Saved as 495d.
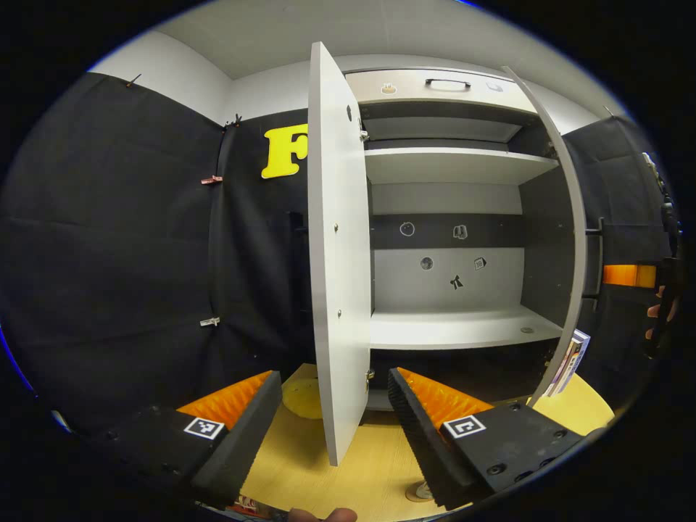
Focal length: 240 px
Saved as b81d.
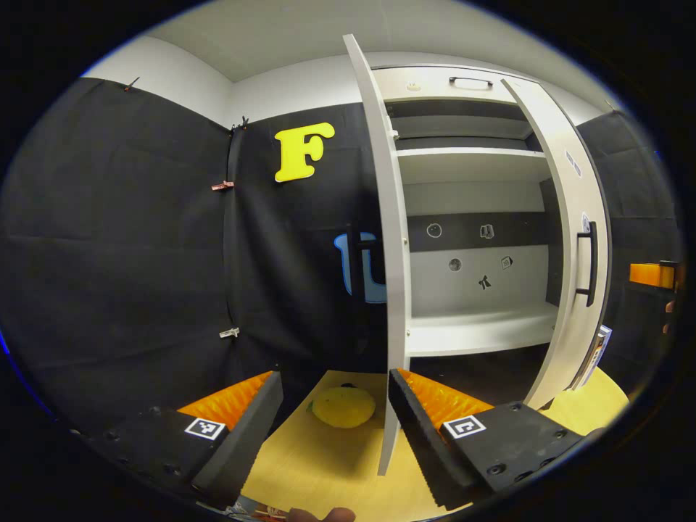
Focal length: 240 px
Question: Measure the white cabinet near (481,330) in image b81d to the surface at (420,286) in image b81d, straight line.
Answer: Somewhere around 26.8 cm.

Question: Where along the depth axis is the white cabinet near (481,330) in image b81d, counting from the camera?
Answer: 48.6 cm.

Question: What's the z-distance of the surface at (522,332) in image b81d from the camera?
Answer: About 41.9 cm from the camera.

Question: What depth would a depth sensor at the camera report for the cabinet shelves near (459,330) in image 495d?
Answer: Close to 49.7 cm.

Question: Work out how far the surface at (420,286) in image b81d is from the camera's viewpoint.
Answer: 71.0 cm, roughly.

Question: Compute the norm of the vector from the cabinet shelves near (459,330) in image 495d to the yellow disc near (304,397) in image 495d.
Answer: Looks like 53.0 cm.

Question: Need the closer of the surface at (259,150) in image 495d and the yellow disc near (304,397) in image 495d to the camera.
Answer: The closer one is the yellow disc near (304,397) in image 495d.

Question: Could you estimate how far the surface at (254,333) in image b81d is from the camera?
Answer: I'd say 89.8 cm.

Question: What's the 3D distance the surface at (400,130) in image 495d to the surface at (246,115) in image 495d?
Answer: Roughly 99.8 cm in a straight line.

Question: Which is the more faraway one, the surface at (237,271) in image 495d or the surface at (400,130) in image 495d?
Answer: The surface at (237,271) in image 495d is more distant.

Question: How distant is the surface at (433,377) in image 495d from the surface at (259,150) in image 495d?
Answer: Best guess: 131.6 cm.

